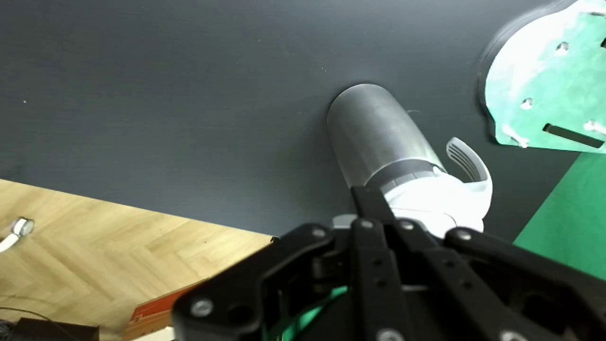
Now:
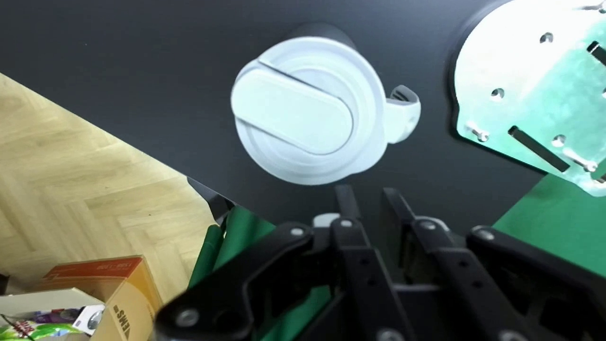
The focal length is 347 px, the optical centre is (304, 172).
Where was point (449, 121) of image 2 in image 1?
[487, 133]
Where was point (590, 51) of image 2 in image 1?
[603, 46]
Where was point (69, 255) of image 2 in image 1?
[145, 294]
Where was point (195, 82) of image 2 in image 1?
[260, 162]
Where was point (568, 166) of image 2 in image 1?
[602, 142]
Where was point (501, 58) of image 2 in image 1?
[524, 74]
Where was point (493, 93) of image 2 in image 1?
[523, 102]
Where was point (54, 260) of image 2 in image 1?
[133, 302]
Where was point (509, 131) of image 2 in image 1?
[544, 129]
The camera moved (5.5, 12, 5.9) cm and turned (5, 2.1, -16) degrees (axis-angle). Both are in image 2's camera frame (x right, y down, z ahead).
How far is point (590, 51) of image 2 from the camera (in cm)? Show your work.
In image 1: (603, 46)
Lens distortion: small
Corrected for the turn = (603, 46) rotated by (-5, -2.1, 16) degrees = (595, 163)
Parallax in y = 163 - 51 = 112 px
Pixels from centre = 163 - 172 = -9 px
Depth = (focal length * move down - pixels from centre * move ahead) / parallax = (347 * 12 - (-9) * 5.9) / 112 = (4164 - (-53.1)) / 112 = 4217.1 / 112 = 37.7 cm
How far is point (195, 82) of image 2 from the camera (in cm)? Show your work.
In image 1: (260, 162)
Lens distortion: small
Corrected for the turn = (260, 162) rotated by (-5, -2.1, 16) degrees = (247, 178)
Parallax in y = 178 - 82 = 96 px
Pixels from centre = 178 - 172 = 6 px
Depth = (focal length * move down - pixels from centre * move ahead) / parallax = (347 * 12 - 6 * 5.9) / 96 = (4164 - 35.4) / 96 = 4128.6 / 96 = 43.0 cm
